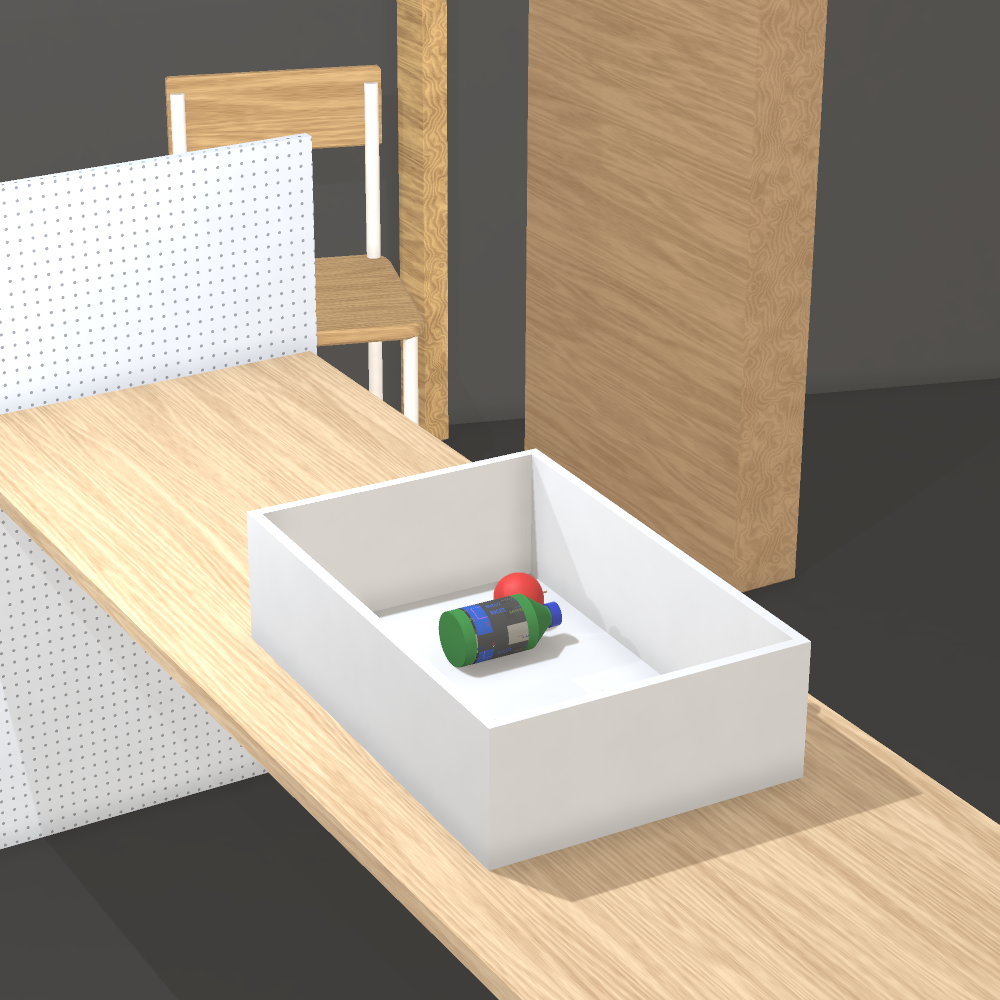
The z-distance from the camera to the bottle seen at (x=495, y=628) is 3.15 m.
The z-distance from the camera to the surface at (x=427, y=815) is 2.87 m.
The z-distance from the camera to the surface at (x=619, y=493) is 5.25 m.
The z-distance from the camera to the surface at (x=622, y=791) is 2.82 m.
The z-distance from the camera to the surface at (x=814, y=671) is 4.71 m.
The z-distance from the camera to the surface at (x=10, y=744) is 4.10 m.
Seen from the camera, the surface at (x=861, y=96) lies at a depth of 5.63 m.
